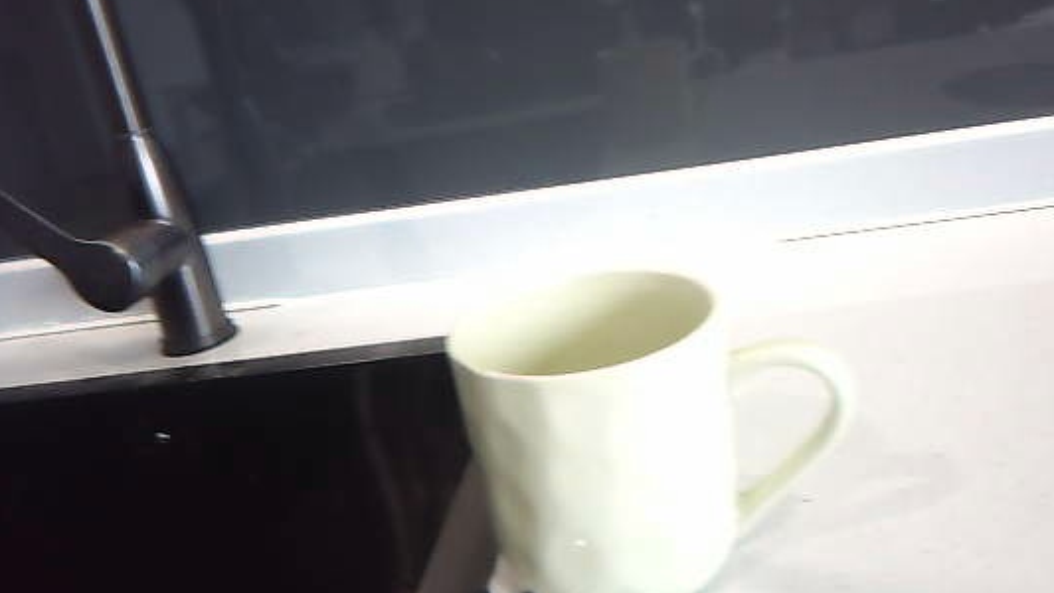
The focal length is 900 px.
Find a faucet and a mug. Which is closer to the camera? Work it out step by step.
Faucet: at (153, 259), depth ≈ 53.5 cm
Mug: at (592, 378), depth ≈ 24.9 cm
Depths: 24.9 < 53.5
Answer: mug
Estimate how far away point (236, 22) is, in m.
0.602
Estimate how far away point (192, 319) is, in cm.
58.3
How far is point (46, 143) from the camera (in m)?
0.639
